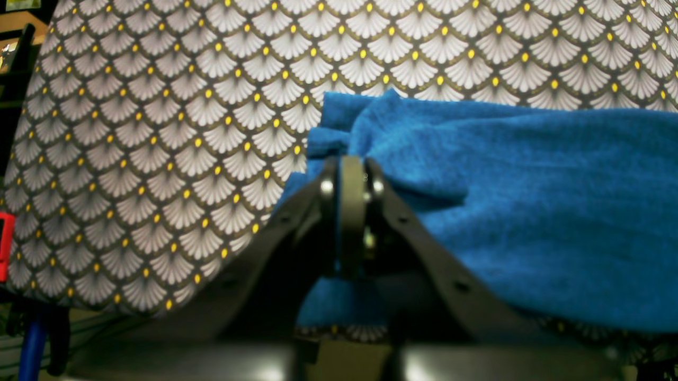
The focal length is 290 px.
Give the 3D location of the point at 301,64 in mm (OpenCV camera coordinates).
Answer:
(-34, -101, 226)

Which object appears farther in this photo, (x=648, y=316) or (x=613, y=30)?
(x=613, y=30)

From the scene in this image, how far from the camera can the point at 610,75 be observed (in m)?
0.19

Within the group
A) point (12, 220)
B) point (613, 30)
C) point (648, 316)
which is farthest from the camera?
point (12, 220)

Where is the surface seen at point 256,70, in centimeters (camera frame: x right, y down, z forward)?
(-7.0, -9.8, 22.9)

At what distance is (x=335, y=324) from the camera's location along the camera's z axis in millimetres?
181

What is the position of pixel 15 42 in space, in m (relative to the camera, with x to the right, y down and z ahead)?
(-0.937, -0.428, 0.791)

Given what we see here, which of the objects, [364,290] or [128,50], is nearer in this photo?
[364,290]

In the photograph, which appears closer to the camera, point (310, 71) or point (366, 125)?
point (366, 125)

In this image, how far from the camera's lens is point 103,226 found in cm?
22.0

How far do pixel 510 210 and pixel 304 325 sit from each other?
0.14m

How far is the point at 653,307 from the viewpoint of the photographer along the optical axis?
15.4cm

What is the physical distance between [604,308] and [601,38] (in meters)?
0.18

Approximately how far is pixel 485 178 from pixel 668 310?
0.12 meters

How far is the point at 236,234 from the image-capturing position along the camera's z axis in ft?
0.68

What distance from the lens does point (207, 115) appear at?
0.23 meters

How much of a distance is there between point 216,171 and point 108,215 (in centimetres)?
9.2

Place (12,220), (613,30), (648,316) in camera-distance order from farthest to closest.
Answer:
(12,220), (613,30), (648,316)

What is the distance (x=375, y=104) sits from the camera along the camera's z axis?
0.20 m

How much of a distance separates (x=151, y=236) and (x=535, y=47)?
0.31 meters

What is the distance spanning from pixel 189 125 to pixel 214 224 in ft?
0.27

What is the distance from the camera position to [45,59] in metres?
0.25

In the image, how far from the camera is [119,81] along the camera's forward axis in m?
0.24
